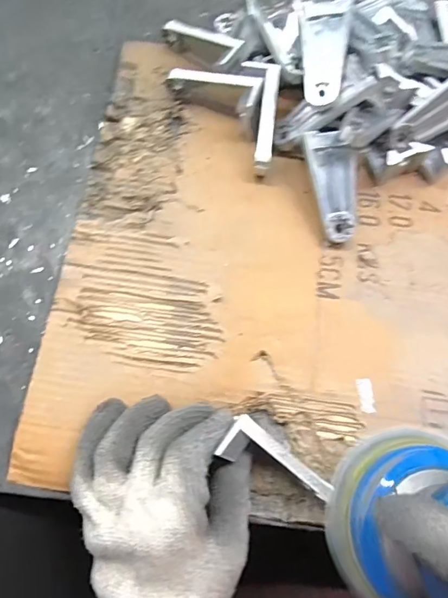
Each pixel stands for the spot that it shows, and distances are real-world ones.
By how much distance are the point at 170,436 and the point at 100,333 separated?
109 millimetres

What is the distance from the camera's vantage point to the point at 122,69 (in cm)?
43.1

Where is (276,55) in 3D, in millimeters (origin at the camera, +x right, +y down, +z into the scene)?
(47, -219, 387)

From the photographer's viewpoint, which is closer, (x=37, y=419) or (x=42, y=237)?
(x=37, y=419)

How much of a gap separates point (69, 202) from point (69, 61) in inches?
6.57

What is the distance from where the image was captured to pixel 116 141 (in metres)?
0.405

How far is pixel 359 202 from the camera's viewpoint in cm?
38.8

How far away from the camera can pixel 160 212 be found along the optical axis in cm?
37.9

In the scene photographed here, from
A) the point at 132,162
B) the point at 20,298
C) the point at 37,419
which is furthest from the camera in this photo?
the point at 132,162

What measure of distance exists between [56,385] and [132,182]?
187 millimetres

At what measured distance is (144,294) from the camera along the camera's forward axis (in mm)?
355

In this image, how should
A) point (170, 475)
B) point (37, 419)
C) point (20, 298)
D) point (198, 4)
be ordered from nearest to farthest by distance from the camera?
point (170, 475) < point (37, 419) < point (20, 298) < point (198, 4)

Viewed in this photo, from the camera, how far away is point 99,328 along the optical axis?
13.52 inches

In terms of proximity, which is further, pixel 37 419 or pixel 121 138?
pixel 121 138

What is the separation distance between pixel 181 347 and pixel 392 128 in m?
0.265

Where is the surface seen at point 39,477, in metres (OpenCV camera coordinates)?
(-0.130, 0.126, 0.304)

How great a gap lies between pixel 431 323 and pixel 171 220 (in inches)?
9.22

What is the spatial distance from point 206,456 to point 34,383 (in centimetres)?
14.7

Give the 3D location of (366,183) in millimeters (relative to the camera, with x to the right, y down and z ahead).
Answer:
(130, -105, 393)

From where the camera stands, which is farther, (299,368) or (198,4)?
(198,4)

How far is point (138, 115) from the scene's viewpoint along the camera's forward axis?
417 mm

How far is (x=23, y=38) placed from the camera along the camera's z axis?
44.4cm

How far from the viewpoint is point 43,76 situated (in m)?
0.434
